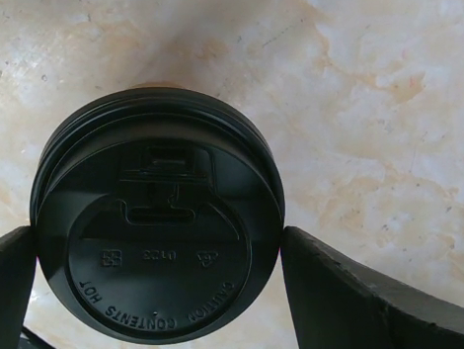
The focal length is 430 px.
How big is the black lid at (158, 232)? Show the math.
Physical span ≈ 8.5 cm
Edge pixels: (147, 88), (168, 342)
Span in pixels = √((168 - 147)² + (342 - 88)²) = 255 px
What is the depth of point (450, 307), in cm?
8.0
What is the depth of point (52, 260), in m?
0.135
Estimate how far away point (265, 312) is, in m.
0.293
